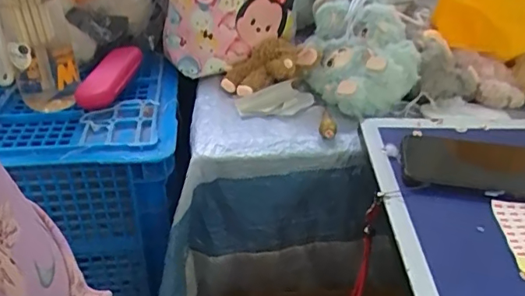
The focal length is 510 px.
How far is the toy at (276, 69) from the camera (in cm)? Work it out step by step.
Edges: (220, 83), (316, 49)
Real size ≈ 14.1 cm
Size in pixels = √((316 - 220)² + (83 - 49)²) = 102 px
Depth = focal length · real size / size in pixels = 510 · 14.1 / 102 = 70.5 cm
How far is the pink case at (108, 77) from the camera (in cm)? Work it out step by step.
Edges: (139, 47), (82, 108)
Real size ≈ 11.0 cm
Size in pixels = √((139 - 82)² + (108 - 47)²) = 83 px
Depth = focal length · real size / size in pixels = 510 · 11.0 / 83 = 67.6 cm
